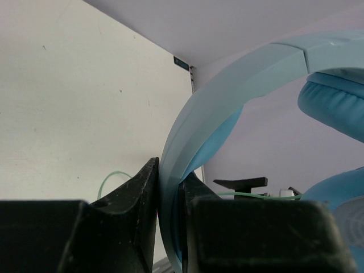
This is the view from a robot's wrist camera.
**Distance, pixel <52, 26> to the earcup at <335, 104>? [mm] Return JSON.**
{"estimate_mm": 563}

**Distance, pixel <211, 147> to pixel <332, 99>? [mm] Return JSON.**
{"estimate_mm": 66}

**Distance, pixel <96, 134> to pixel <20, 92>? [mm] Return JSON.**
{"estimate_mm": 173}

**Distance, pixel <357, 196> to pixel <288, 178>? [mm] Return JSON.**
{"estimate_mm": 688}

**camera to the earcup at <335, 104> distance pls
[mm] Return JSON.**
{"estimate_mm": 110}

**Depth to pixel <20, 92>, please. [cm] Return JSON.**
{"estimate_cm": 41.4}

